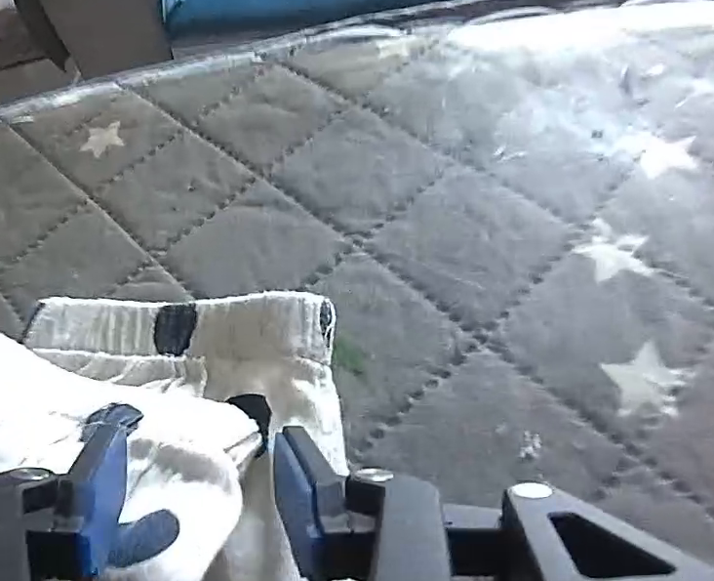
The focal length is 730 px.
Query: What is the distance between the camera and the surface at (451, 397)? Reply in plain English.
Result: It's 19.9 cm away.
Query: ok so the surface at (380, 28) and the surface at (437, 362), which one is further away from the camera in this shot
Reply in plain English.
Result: The surface at (380, 28) is the more distant one.
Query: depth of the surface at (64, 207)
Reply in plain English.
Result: Roughly 28.1 cm.
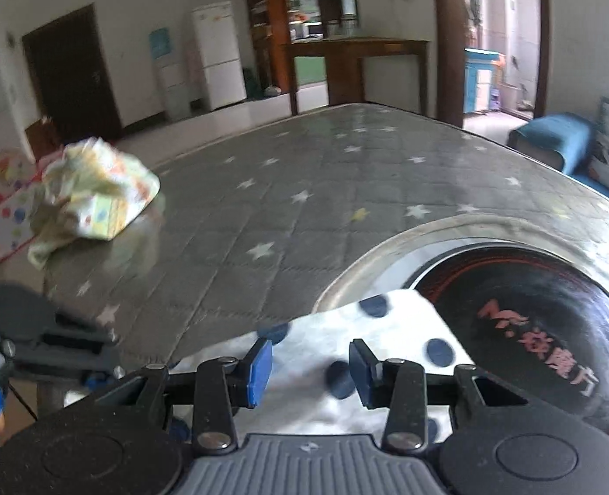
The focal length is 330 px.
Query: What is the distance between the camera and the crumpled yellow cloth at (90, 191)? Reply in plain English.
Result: It's 34.4 cm away.
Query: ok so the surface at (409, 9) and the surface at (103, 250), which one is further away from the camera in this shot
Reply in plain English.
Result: The surface at (409, 9) is the more distant one.
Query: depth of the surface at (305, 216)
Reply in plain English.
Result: Roughly 33.6 cm.
